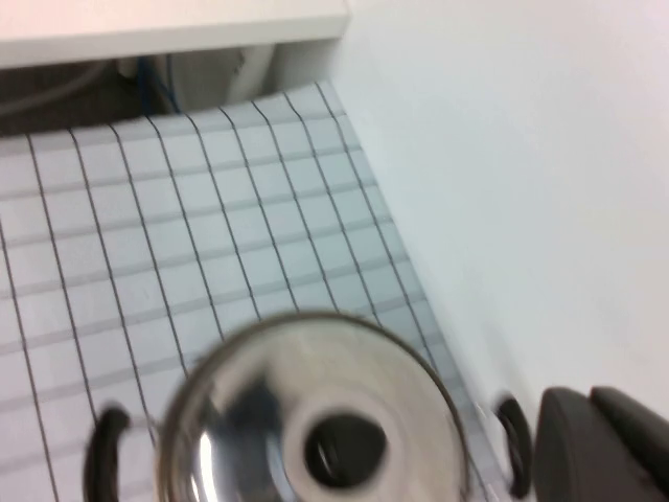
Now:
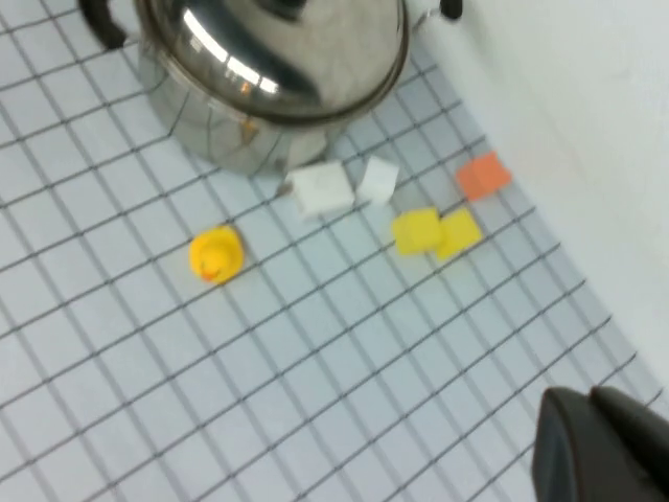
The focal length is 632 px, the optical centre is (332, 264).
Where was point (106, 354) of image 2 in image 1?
out of view
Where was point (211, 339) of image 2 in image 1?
out of view
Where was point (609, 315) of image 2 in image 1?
out of view
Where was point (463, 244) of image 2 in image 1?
out of view
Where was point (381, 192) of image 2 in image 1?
out of view
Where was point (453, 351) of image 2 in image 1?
out of view
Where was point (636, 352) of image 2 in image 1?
out of view
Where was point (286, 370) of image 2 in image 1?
out of view
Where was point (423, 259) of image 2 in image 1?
out of view
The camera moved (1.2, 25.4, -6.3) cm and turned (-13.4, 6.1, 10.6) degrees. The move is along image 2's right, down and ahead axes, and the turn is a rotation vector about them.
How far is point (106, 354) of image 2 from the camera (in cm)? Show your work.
Match in image 1: out of view, so can't triangulate
Depth ≈ 53.1 cm
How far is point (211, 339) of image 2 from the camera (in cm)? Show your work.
Match in image 1: out of view, so can't triangulate
Depth ≈ 56.4 cm
